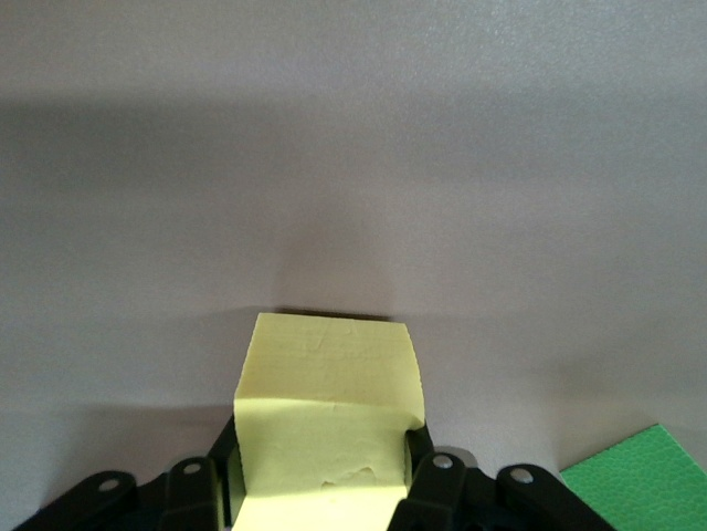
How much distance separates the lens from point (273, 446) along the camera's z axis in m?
0.130

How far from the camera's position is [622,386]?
214 millimetres

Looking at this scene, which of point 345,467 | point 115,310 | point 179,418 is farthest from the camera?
point 179,418

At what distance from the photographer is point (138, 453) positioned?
0.216 metres

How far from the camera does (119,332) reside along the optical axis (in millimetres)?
188

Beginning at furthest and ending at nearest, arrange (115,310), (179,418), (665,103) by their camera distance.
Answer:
1. (179,418)
2. (115,310)
3. (665,103)

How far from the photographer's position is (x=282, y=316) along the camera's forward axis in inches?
6.86

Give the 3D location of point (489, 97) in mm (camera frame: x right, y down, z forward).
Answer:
(49, -62, 156)

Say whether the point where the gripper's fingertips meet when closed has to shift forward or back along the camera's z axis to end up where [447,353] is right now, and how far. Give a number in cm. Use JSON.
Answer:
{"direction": "forward", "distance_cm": 3.7}

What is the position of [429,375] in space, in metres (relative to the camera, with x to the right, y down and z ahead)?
(0.035, 0.052, 0.206)

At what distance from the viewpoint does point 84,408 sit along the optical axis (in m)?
0.204

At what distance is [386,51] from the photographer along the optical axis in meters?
0.148

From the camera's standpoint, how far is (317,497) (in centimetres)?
13.9

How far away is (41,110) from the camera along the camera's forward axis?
0.493 ft

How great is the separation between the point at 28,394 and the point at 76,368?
1.15 inches

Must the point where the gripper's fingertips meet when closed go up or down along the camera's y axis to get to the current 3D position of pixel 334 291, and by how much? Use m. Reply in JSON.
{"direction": "up", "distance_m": 0.049}

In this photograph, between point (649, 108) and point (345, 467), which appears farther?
point (649, 108)

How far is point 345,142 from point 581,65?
9.0 cm

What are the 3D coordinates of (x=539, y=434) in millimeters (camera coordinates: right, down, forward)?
(97, 88, 225)

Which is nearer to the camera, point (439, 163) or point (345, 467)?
point (345, 467)

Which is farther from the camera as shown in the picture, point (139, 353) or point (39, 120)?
point (139, 353)

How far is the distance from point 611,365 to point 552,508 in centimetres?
14.1

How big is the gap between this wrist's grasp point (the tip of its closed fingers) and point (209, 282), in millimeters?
76

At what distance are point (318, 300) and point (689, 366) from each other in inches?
7.40

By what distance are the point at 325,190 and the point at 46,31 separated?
0.348 ft

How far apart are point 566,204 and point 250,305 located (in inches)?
5.47

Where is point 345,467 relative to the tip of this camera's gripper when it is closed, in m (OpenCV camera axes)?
(0.007, 0.004, -0.028)
